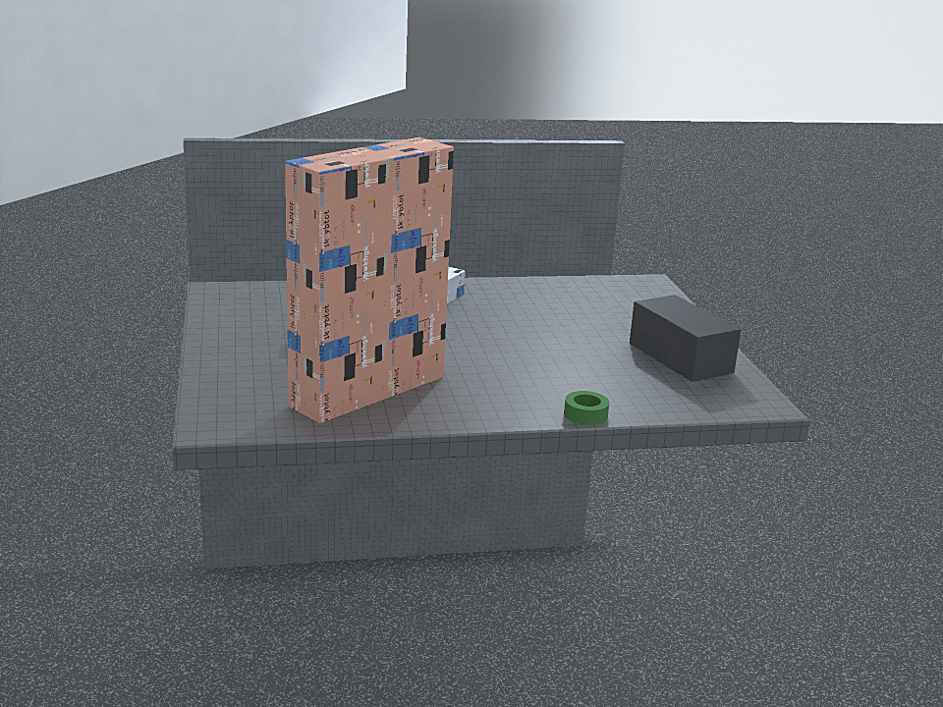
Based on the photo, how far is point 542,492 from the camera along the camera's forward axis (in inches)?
91.04

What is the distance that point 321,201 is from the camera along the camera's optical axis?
121.0 cm

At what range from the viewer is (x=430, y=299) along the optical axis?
137.9 cm

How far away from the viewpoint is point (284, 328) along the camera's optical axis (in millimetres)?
1560

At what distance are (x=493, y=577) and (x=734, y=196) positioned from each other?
10.048ft

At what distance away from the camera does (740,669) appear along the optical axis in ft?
6.697

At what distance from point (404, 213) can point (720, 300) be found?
2.593 metres

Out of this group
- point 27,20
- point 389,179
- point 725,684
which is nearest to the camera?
point 389,179

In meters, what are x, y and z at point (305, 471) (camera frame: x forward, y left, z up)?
(2.195, 0.313, -0.223)

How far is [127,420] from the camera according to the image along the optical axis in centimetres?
278.1

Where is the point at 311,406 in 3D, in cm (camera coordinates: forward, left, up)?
(131.2, 18.0, -5.9)

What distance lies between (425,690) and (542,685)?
19.9 centimetres

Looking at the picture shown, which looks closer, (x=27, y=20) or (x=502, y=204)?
(x=502, y=204)

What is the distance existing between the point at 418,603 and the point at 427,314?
939 millimetres

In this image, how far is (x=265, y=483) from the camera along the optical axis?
2189 millimetres

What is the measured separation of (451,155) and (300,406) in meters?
0.333

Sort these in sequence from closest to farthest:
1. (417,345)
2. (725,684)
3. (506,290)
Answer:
(417,345) < (506,290) < (725,684)

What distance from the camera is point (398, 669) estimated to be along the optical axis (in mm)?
1995

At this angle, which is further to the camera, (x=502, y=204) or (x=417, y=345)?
(x=502, y=204)

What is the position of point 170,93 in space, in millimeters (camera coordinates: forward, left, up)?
(4970, 1283, 1107)

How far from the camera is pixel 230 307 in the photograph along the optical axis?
161.8 centimetres

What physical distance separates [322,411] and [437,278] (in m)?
0.211

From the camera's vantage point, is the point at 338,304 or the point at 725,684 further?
the point at 725,684
